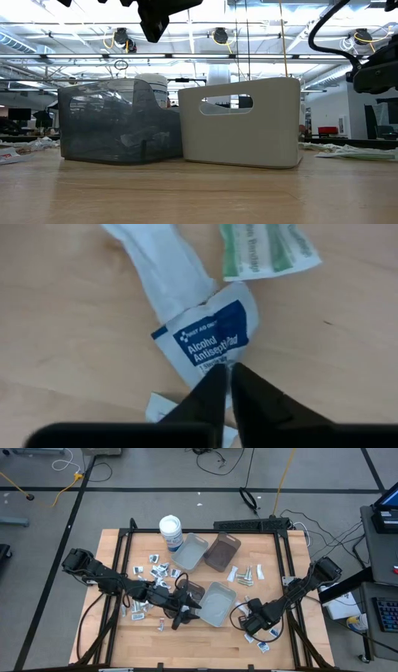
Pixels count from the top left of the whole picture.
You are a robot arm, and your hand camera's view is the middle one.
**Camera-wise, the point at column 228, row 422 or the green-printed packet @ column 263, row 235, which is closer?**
The green-printed packet @ column 263, row 235 is closest.

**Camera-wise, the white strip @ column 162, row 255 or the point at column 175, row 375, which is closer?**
The white strip @ column 162, row 255 is closest.

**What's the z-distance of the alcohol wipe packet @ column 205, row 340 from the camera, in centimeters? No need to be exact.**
10 centimeters.

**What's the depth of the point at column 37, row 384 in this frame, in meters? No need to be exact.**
About 0.12 meters from the camera.

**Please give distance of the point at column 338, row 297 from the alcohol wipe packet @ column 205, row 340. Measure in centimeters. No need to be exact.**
Best guess: 6 centimeters.

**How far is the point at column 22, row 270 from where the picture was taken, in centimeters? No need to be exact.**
10 centimeters, roughly.

